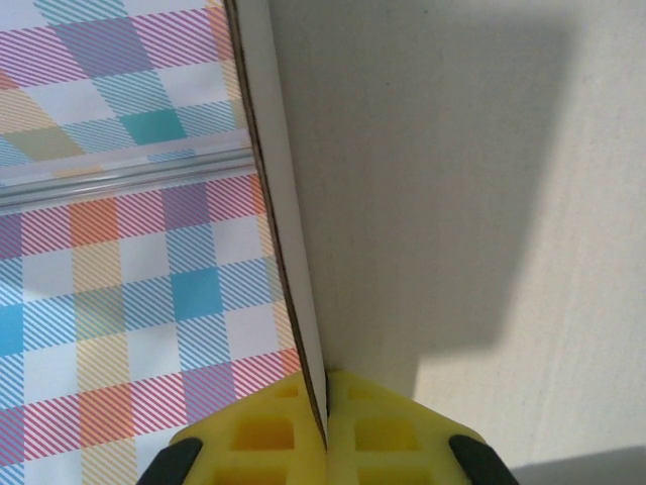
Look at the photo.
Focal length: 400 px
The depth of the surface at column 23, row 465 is 63.2 cm.
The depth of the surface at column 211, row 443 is 6.3 cm.
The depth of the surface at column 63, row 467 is 63.4 cm.
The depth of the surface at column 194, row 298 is 72.3 cm.
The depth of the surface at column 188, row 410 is 67.0 cm.
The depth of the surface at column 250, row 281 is 73.8 cm.
